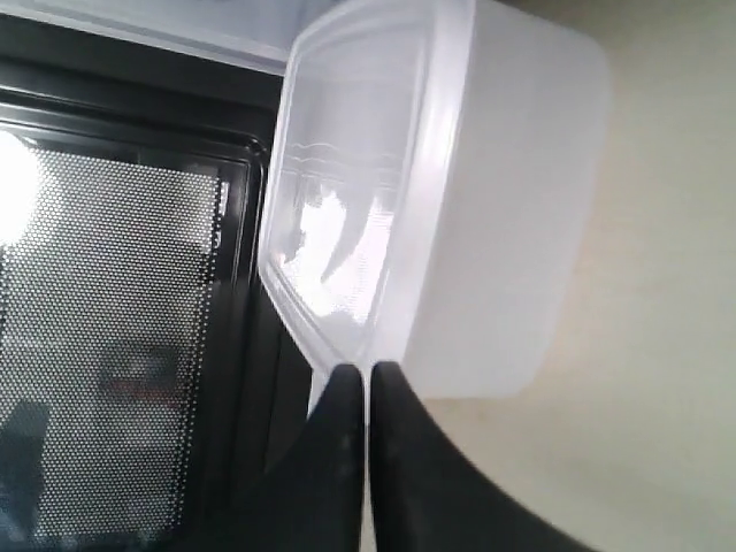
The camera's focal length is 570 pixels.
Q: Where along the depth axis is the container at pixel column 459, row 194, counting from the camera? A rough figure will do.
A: roughly 0.15 metres
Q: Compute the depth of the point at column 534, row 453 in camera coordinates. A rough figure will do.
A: roughly 0.19 metres
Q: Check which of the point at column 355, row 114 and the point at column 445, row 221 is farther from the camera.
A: the point at column 355, row 114
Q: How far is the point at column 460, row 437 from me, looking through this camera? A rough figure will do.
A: roughly 0.23 metres
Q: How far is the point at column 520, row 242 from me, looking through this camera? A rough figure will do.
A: roughly 0.17 metres
